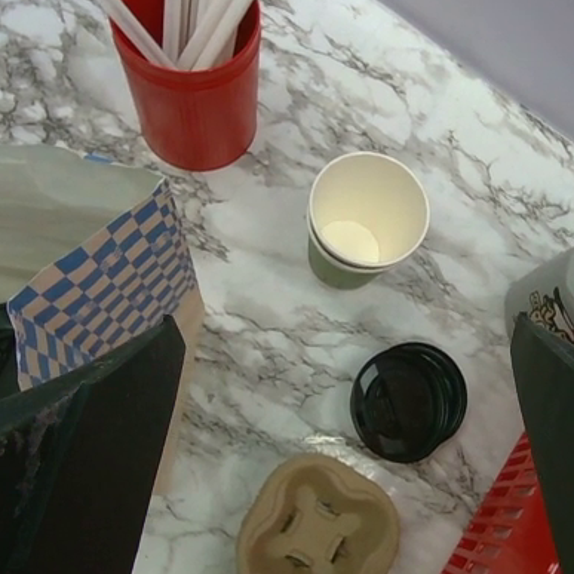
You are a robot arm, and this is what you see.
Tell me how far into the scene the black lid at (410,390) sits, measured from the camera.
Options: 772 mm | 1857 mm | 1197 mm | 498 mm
498 mm
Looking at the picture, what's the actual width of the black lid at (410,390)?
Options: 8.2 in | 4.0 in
4.0 in
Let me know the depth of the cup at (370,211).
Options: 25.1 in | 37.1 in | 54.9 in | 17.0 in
17.0 in
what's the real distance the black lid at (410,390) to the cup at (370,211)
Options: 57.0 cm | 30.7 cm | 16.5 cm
16.5 cm
